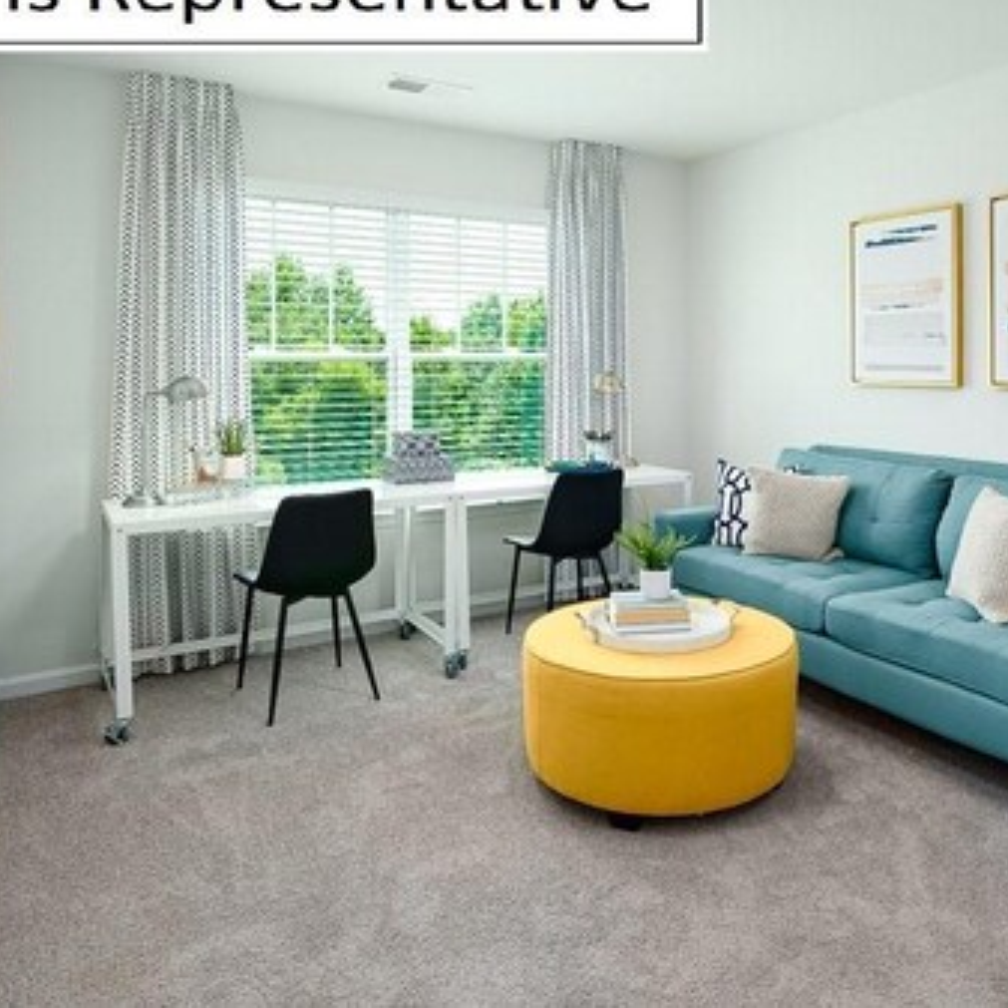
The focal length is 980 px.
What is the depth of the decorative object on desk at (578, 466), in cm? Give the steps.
Edges: (546, 469), (617, 466)
Actual span ≈ 32.7 cm
Apparent span = √((617 - 546)² + (469 - 466)²) = 71 px
Distance from the camera = focal length · actual span / apparent span = 980 · 32.7 / 71 = 451.4 cm
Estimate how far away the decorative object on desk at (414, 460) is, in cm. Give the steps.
Edges: (381, 467), (454, 467)
Actual span ≈ 32.3 cm
Apparent span = 454 - 381 = 73 px
Distance from the camera = focal length · actual span / apparent span = 980 · 32.3 / 73 = 433.6 cm
